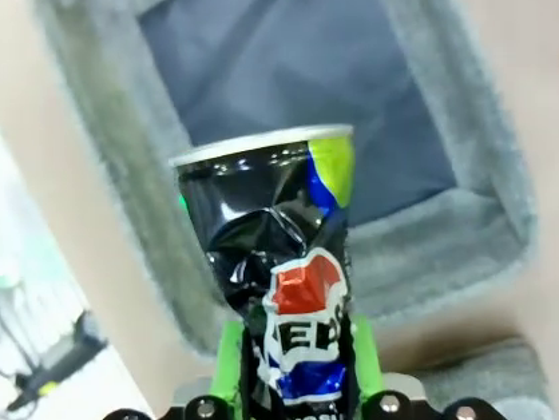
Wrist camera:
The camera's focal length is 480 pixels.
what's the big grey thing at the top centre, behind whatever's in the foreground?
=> a soft fabric bin or basket
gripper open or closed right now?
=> It's closed around the can.
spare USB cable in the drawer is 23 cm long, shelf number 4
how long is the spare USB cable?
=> 23 cm
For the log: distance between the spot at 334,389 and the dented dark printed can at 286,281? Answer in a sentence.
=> Measured point to point, the spot at 334,389 and the dented dark printed can at 286,281 are 33 millimeters apart.
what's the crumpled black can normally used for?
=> holding a soft drink
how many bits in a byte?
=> eight
